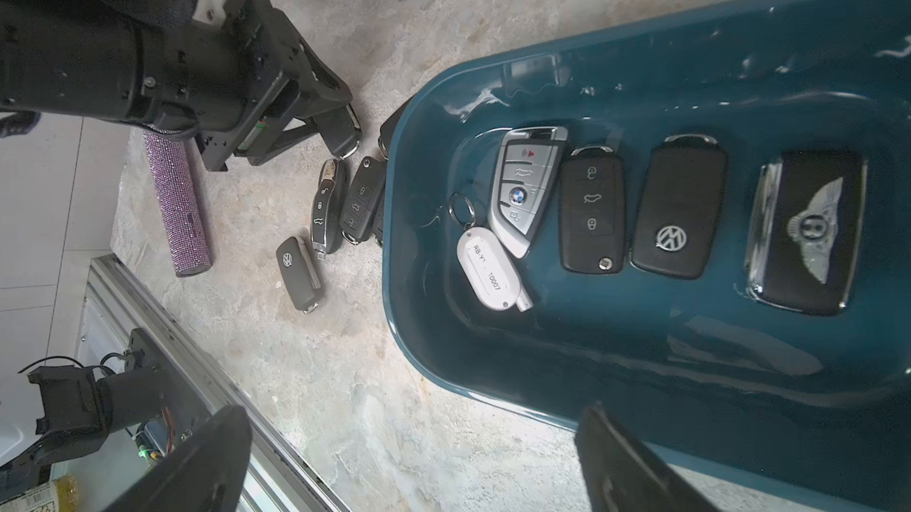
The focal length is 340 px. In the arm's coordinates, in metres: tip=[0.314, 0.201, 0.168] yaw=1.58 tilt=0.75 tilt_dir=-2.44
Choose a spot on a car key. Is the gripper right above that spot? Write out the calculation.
Car key: pixel (679, 210)
Going straight down, the gripper lands at: (531, 322)
Error right in the picture ≈ 0.079 m
Error up in the picture ≈ 0.062 m
Picture right, in the arm's axes = (cos(yaw), sin(yaw)) = (cos(1.58), sin(1.58)) = (-0.009, 1.000)
Picture up, in the arm's axes = (-sin(yaw), cos(yaw)) = (-1.000, -0.009)
Move = error right * picture right + error up * picture up = 0.079 * (-0.009, 1.000) + 0.062 * (-1.000, -0.009) = (-0.063, 0.078) m
Goal = tip + move = (0.314, 0.201) + (-0.063, 0.078) = (0.251, 0.279) m
Distance to move = sqrt((-0.063)^2 + 0.078^2) = 0.100 m
Lined up (within 0.02 m)? 0.100 >= 0.02, so no
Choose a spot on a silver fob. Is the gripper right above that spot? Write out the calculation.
Silver fob: pixel (530, 153)
Going straight down, the gripper lands at: (531, 322)
Error right in the picture ≈ 0.006 m
Error up in the picture ≈ 0.100 m
Picture right, in the arm's axes = (cos(yaw), sin(yaw)) = (cos(1.58), sin(1.58)) = (-0.009, 1.000)
Picture up, in the arm's axes = (-sin(yaw), cos(yaw)) = (-1.000, -0.009)
Move = error right * picture right + error up * picture up = 0.006 * (-0.009, 1.000) + 0.100 * (-1.000, -0.009) = (-0.100, 0.005) m
Goal = tip + move = (0.314, 0.201) + (-0.100, 0.005) = (0.214, 0.206) m
Distance to move = sqrt((-0.100)^2 + 0.005^2) = 0.100 m
Lined up (within 0.02 m)? 0.100 >= 0.02, so no
